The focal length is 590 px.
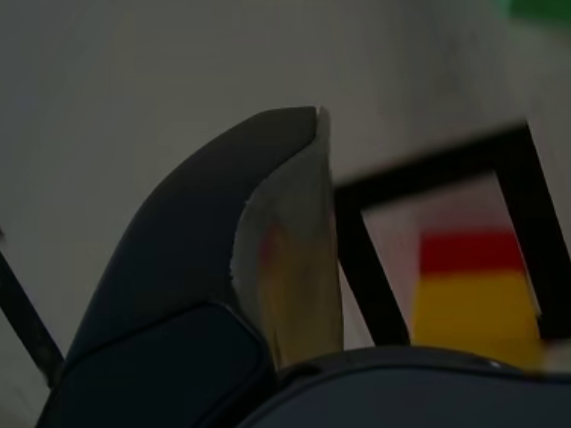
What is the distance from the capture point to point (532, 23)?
21.7cm

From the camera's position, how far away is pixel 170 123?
0.269m

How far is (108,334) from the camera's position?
73mm

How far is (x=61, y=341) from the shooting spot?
0.336 metres

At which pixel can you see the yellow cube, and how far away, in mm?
[480, 310], 209 mm

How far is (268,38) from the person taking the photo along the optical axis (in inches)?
9.58

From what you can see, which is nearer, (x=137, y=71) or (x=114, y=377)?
(x=114, y=377)

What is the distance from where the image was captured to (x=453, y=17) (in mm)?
223

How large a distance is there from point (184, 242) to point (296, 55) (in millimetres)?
177

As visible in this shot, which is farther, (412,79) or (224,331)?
(412,79)

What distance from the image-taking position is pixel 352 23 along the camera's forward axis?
233 mm

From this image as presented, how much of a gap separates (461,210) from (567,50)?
0.257 ft

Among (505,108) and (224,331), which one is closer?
(224,331)

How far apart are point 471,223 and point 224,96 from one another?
0.121m

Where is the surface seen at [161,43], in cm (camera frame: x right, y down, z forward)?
(-5.4, -7.4, 25.5)

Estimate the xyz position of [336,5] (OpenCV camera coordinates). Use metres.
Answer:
(0.021, -0.084, 0.231)

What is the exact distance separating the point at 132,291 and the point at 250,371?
21mm

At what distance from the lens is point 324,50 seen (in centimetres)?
24.0
